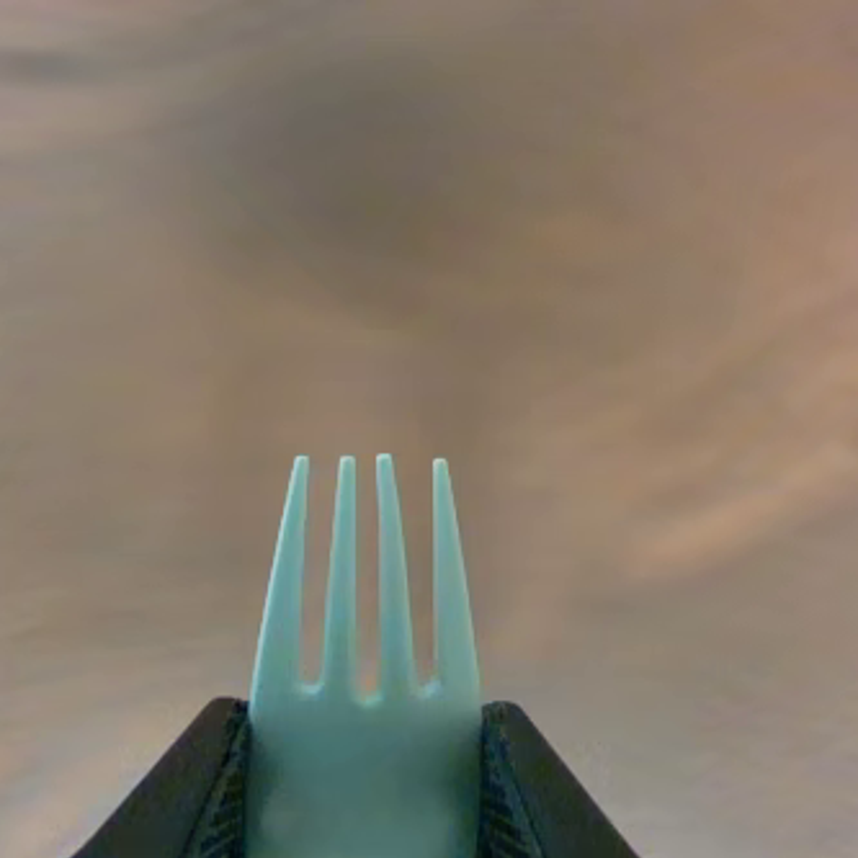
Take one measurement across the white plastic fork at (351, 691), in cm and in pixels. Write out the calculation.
Real size ≈ 2.6 cm
Edges: (252, 689), (479, 695)
Apparent size = √((479 - 252)² + (695 - 689)²) = 227 px
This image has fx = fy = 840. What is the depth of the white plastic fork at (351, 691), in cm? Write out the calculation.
Distance = focal length × real size / apparent size = 840 × 2.6 / 227 = 9.6 cm
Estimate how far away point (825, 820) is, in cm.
26.4
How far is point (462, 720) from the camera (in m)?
0.092
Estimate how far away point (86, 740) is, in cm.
27.7
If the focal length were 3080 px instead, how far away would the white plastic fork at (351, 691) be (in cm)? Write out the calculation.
Distance = focal length × real size / apparent size = 3080 × 2.6 / 227 = 35.3 cm
